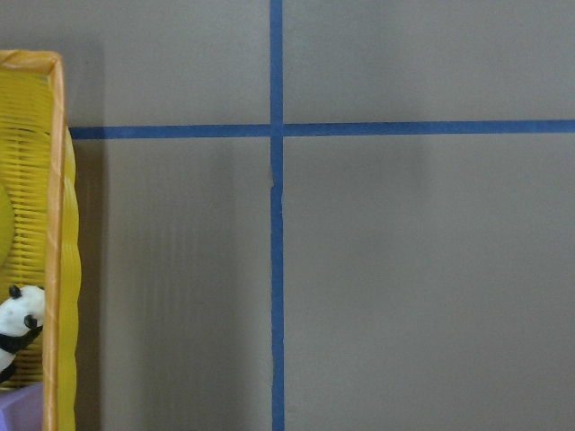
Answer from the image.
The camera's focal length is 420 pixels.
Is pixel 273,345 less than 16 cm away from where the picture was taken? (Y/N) N
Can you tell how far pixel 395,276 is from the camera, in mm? About 331 mm from the camera.
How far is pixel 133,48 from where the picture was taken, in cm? Estimated at 33.8 cm.
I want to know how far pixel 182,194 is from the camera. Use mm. Its depth is about 335 mm.
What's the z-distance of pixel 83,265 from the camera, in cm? Pixel 83,265 sits about 33.6 cm away.
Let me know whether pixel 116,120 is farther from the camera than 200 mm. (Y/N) Y
